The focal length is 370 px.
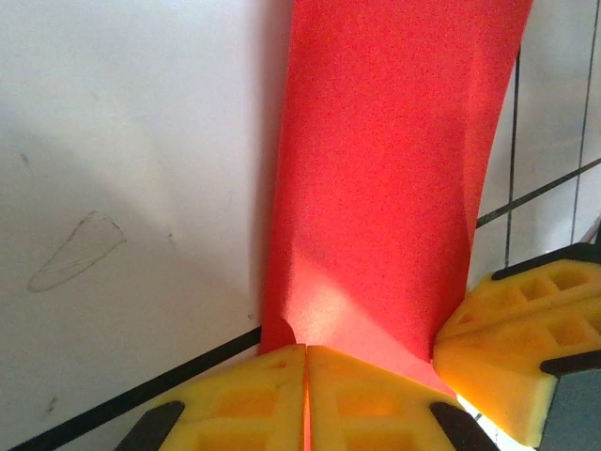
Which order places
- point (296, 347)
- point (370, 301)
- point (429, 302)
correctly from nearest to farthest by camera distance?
point (296, 347)
point (370, 301)
point (429, 302)

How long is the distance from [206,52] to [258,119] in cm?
1.6

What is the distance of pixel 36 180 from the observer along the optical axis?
0.05 m

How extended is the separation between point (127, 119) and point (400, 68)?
0.07 metres

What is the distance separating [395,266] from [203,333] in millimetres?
62

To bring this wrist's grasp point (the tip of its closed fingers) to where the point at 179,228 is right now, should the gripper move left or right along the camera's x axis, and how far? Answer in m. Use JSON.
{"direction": "left", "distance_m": 0.024}

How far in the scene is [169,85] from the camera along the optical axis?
0.210 feet

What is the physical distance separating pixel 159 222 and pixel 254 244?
21 mm

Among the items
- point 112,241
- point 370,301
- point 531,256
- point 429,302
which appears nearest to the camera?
point 112,241

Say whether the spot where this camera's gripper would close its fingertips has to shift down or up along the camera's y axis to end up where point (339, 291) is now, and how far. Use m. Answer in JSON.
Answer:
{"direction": "up", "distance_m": 0.017}

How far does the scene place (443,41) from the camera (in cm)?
10.7

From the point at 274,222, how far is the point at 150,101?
3.4cm

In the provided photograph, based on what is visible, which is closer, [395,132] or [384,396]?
[384,396]

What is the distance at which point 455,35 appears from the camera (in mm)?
110

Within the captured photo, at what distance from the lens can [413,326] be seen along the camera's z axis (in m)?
0.12

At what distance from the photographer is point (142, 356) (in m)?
0.07

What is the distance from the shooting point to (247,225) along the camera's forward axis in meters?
0.08

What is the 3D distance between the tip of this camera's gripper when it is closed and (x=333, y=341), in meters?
0.01

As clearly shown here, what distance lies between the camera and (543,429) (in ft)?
0.38

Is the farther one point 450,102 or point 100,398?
point 450,102

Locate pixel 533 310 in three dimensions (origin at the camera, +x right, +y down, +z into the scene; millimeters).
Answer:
(80, 28, 125)

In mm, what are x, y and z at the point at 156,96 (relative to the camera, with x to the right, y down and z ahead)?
(-24, -22, 63)

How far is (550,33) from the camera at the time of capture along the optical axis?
0.17m

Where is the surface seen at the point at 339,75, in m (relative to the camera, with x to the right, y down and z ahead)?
(0.009, -0.035, 0.085)

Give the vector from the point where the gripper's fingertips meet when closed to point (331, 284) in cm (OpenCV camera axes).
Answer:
(0.7, -2.0, 0.2)

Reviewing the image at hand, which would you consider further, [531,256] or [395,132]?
[531,256]

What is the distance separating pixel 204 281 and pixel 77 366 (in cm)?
2.5
